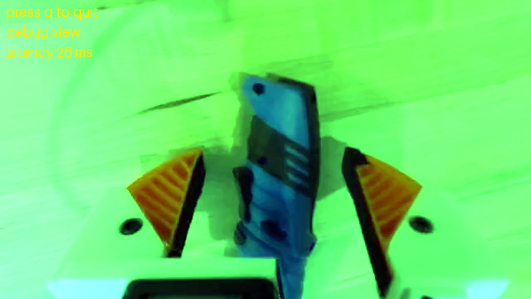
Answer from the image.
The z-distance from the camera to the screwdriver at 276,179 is 0.176 m.
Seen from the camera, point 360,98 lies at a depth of 0.211 m.
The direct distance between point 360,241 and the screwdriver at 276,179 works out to 0.113 m.
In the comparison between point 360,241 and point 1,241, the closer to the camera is point 1,241.
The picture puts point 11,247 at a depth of 0.196 m.
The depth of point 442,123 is 0.228 m.
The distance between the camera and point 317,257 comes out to 0.242 m.
